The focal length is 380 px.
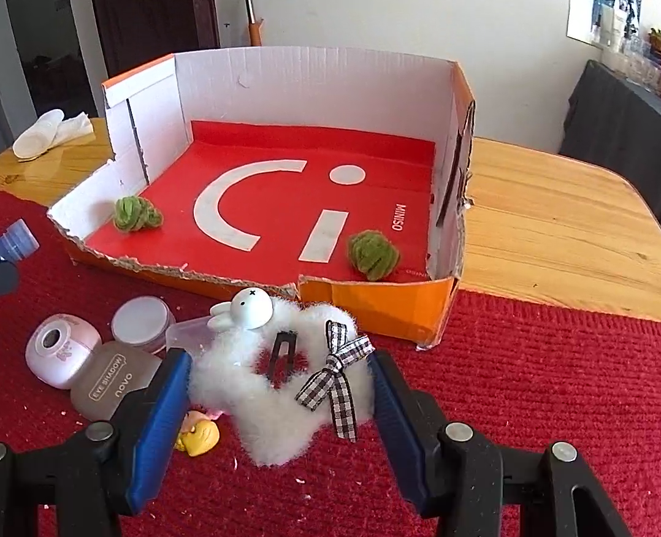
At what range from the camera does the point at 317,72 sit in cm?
32.3

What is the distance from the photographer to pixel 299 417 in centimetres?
11.0

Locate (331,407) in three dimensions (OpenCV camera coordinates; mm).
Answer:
(1, 43, 113)

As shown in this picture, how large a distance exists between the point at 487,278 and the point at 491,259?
0.022 meters

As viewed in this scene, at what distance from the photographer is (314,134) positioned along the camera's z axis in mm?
366

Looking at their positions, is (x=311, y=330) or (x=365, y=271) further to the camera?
(x=365, y=271)

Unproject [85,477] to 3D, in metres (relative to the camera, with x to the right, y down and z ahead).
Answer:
(-0.048, 0.043, 0.055)

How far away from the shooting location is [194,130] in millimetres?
386

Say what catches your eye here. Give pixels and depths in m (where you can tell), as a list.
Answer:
- tabletop [555, 238]
- fluffy clip [279, 397]: 0.112 m
- box [378, 311]: 0.192 m

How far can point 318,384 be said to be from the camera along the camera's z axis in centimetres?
11.5

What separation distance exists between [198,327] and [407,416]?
152 mm

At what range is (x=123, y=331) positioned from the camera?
0.204m

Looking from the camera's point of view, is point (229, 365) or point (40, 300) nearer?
point (229, 365)

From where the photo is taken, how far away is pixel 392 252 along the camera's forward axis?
0.245 metres

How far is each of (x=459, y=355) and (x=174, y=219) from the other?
247mm

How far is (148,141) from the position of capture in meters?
0.327

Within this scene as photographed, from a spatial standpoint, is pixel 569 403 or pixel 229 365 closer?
pixel 229 365

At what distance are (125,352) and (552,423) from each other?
24.7 centimetres
